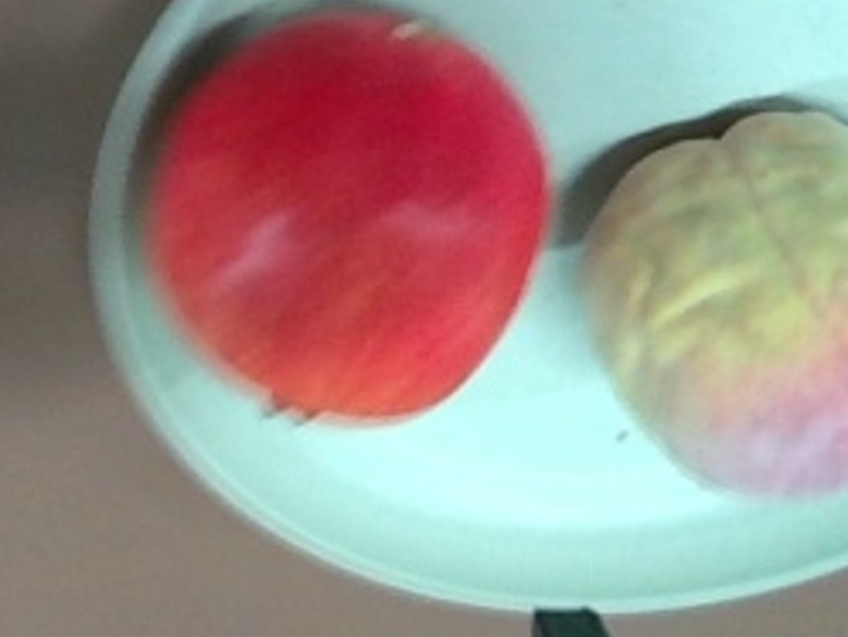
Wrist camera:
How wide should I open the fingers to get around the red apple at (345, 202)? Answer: ~7.1 cm
